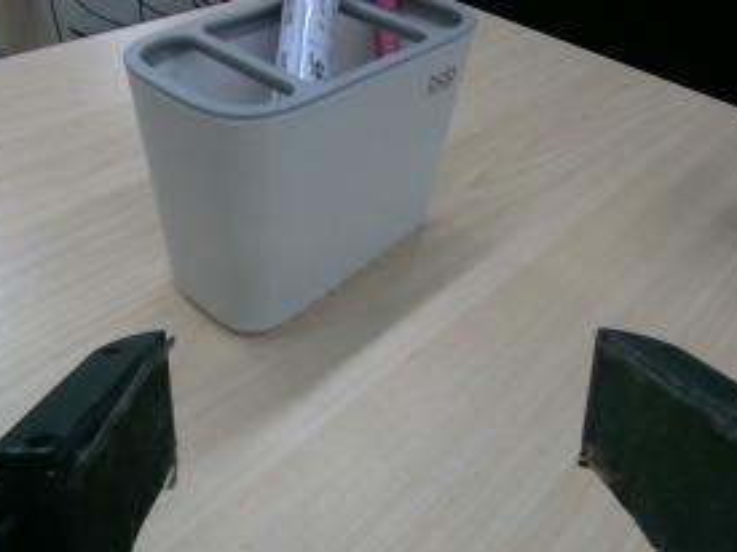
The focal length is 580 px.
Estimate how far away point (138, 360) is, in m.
0.089
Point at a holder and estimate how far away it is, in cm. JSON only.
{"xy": [304, 162], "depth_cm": 21.2}
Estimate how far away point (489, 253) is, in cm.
32.4
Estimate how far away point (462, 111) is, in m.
0.438
